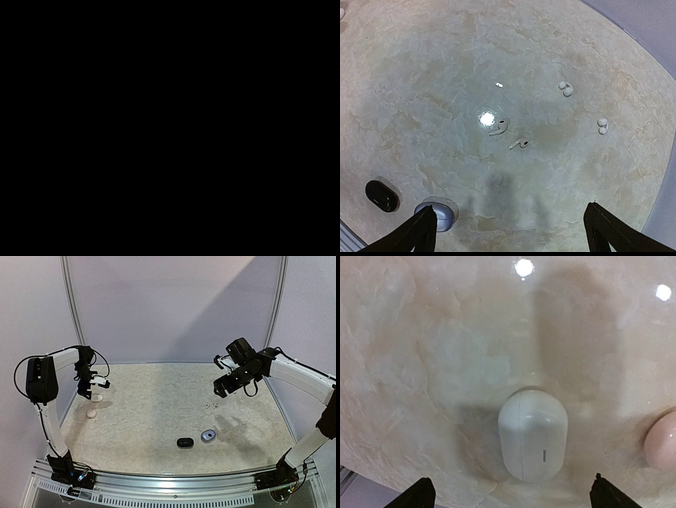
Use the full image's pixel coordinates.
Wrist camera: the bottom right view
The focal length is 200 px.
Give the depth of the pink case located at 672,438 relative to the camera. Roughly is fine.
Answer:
Roughly 10 centimeters.
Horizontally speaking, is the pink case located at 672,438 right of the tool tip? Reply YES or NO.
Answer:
YES.
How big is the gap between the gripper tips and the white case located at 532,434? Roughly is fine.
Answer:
Roughly 3 centimeters.
